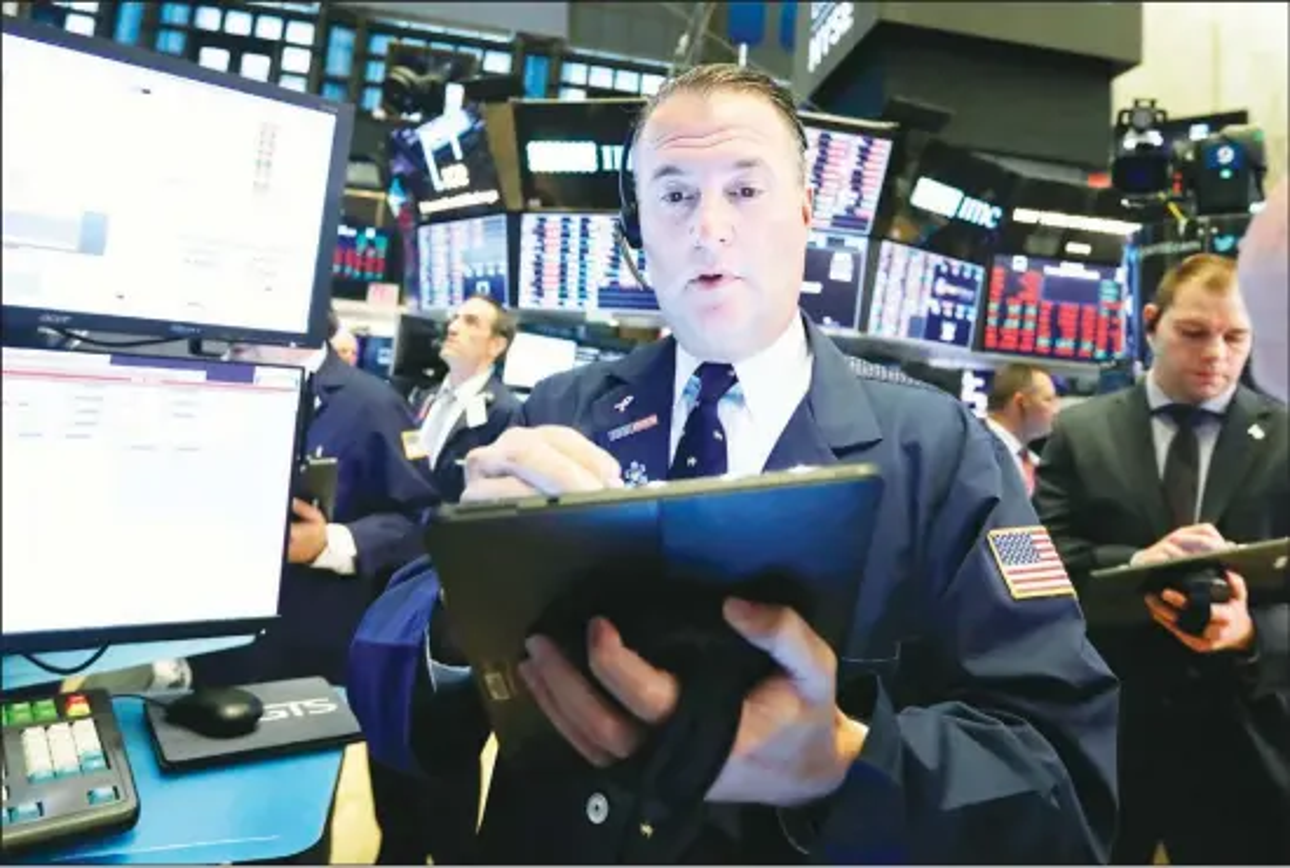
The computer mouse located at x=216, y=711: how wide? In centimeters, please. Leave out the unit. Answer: 5.2
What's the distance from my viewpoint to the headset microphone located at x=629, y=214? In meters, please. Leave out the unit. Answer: 1.359
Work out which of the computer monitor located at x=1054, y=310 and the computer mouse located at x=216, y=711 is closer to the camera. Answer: computer mouse
